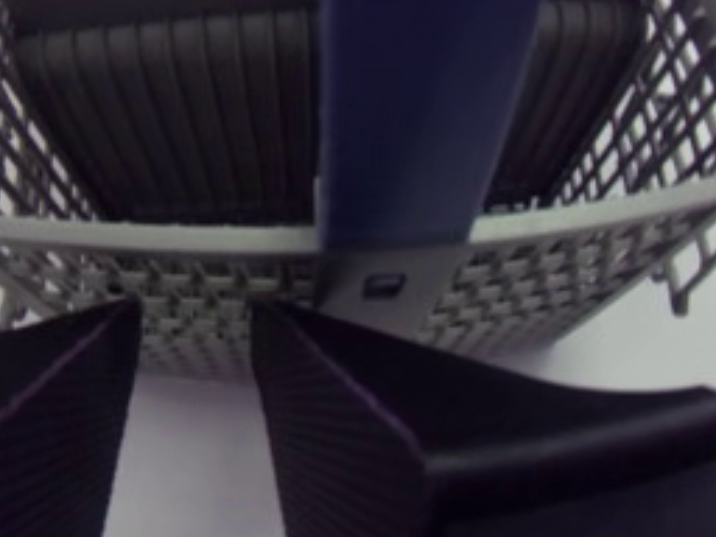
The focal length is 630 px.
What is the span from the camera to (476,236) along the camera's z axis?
9.9 centimetres

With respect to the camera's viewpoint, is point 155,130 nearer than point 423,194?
No

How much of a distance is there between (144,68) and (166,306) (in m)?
0.06

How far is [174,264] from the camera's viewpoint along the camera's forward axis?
0.10 m

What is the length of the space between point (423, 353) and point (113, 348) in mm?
46

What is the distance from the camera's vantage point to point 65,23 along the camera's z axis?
0.13 meters

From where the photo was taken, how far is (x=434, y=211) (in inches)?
3.54

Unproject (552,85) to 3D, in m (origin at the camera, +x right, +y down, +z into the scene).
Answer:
(0.053, -0.045, 0.157)

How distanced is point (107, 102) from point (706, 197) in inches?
5.35

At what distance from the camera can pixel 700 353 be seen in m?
0.20

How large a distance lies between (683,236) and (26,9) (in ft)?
0.51

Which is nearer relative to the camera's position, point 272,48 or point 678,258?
point 272,48

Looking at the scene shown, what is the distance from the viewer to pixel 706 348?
19.9cm

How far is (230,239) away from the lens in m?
0.10

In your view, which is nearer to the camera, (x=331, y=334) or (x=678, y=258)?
(x=331, y=334)

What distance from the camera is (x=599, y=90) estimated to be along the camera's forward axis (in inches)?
6.29

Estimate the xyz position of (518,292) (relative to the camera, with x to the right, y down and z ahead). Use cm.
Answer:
(3.5, 0.6, 13.6)

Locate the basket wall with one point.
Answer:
(166, 113)
